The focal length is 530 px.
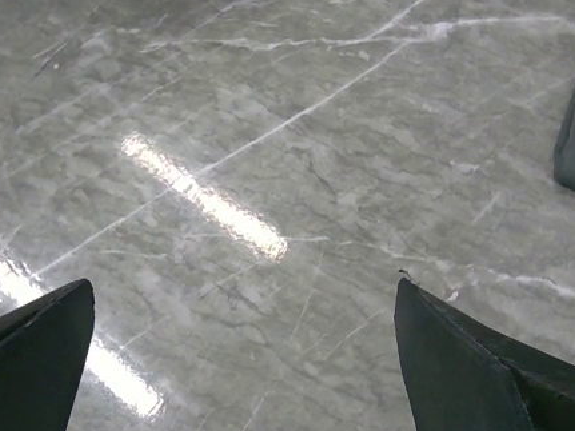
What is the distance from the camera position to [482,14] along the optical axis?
37.4 cm

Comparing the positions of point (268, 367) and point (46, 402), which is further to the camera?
point (268, 367)

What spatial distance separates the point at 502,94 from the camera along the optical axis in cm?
35.5

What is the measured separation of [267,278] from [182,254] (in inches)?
2.32

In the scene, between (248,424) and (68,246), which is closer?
(248,424)

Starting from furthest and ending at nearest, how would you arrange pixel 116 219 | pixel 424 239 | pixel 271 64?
pixel 271 64 → pixel 116 219 → pixel 424 239

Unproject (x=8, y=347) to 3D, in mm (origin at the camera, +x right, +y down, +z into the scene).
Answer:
(-53, 25, 96)

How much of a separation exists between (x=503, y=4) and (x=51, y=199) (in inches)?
13.57

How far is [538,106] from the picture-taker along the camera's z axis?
1.149ft

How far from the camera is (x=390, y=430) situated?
30.0 cm

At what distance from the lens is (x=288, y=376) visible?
0.313 meters

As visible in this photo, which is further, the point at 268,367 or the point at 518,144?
the point at 518,144

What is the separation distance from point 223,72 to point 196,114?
0.037 metres

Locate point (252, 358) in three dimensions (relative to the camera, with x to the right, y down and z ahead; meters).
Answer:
(-0.021, 0.087, 0.318)

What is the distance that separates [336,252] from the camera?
1.092 feet

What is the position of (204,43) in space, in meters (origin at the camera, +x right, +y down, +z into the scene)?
(-0.061, -0.127, 0.387)

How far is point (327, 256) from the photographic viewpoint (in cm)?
33.3

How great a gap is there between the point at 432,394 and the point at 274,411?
0.210m

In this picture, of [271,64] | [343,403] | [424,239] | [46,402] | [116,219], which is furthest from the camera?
[271,64]

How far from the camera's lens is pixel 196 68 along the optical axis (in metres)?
0.381

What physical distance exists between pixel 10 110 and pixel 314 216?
0.245m

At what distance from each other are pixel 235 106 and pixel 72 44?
0.469 ft

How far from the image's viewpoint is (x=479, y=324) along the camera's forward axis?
112mm
